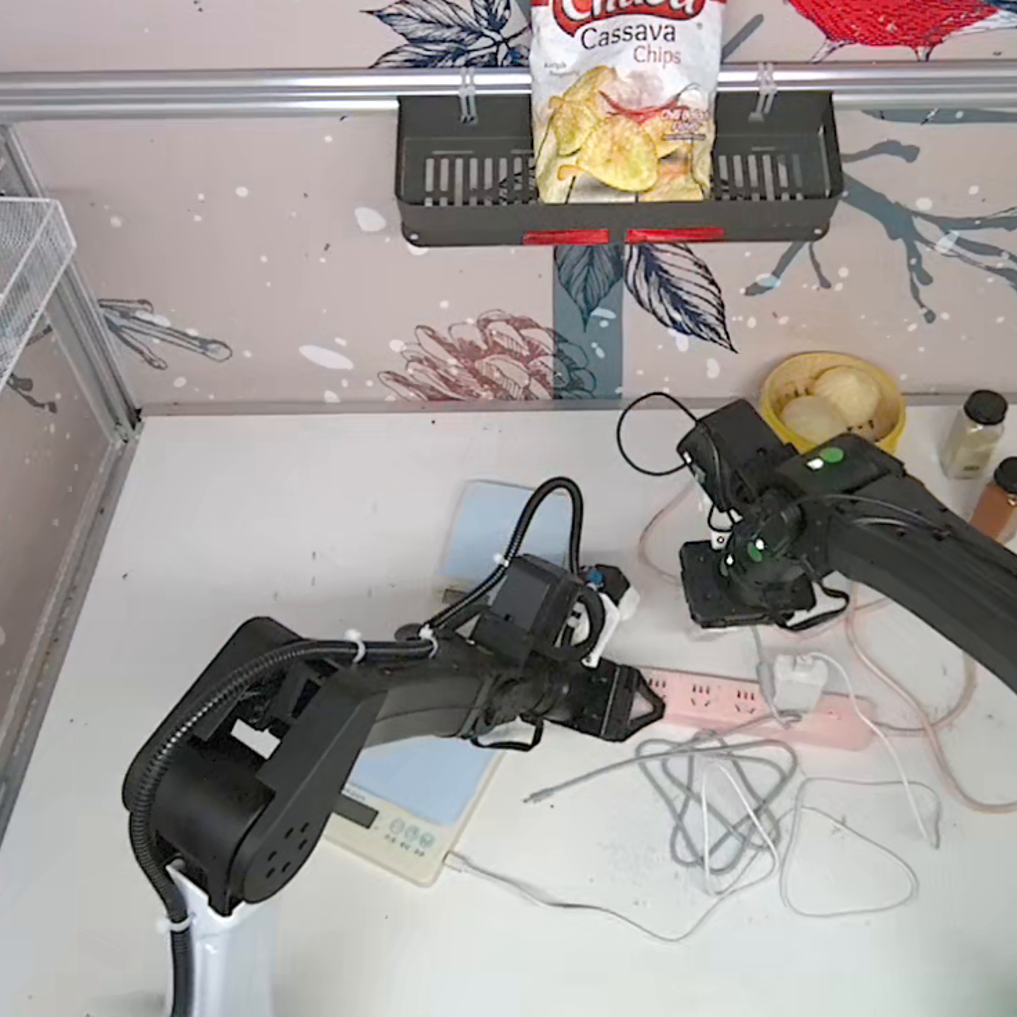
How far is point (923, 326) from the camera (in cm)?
122.6
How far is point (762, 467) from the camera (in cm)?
70.7
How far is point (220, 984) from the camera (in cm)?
57.7
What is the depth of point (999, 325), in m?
1.23
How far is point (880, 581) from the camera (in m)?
0.60
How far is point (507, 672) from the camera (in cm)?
74.1
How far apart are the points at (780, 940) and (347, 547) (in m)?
0.57
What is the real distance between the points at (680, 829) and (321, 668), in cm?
45.7
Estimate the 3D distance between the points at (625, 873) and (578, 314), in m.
0.64
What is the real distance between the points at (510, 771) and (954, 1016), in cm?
41.5
